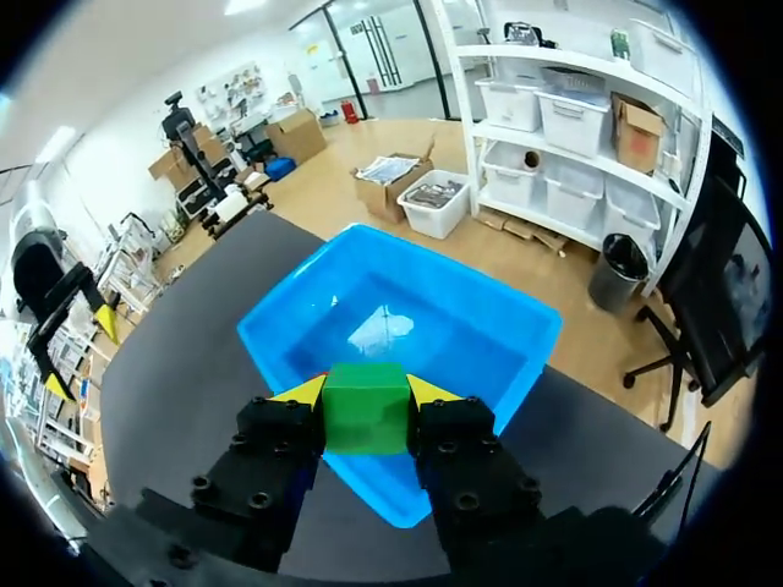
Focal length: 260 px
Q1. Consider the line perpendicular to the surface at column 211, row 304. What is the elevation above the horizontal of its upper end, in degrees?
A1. 90 deg

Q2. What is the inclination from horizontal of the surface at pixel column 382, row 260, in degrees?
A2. 86 deg

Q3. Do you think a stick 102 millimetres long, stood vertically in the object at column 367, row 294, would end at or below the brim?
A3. no

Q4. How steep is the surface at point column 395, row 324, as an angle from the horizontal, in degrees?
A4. 2 deg

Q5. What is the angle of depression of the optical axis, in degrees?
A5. 51 deg

